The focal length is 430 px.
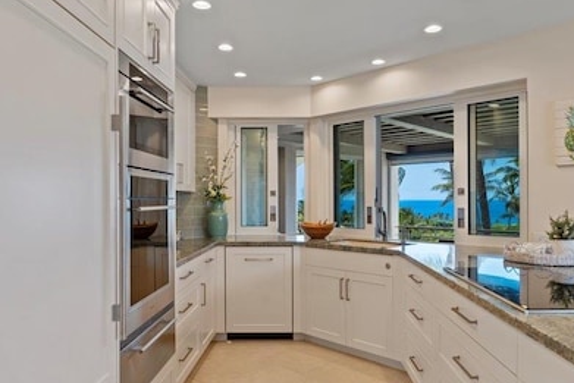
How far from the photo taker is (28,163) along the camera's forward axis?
110 centimetres

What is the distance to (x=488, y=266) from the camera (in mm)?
2221

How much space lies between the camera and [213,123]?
4.34m

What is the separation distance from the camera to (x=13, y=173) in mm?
1038

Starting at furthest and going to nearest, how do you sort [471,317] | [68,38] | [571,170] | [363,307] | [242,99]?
[242,99] → [363,307] → [571,170] → [471,317] → [68,38]

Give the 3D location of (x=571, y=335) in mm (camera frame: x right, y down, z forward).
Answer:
(766, 386, 1102)

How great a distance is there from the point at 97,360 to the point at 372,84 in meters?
3.03

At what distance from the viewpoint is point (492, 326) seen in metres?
1.50

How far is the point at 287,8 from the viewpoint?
8.33 feet

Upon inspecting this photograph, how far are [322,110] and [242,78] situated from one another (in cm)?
79

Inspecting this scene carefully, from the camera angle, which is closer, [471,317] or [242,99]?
[471,317]

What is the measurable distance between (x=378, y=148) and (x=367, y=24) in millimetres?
1380

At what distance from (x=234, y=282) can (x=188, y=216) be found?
819mm

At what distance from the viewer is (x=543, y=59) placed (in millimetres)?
2755

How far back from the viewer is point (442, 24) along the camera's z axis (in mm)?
2706

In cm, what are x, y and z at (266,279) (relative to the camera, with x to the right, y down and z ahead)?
(-17, 75, 362)

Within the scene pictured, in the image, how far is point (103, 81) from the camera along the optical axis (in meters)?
1.51

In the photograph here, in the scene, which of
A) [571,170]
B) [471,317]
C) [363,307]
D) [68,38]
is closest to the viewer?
[68,38]

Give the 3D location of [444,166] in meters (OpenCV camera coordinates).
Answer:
(1.85, -0.29, 4.94)

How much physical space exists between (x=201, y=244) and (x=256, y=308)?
72cm

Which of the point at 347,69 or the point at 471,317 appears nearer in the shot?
the point at 471,317

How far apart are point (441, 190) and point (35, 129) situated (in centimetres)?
426
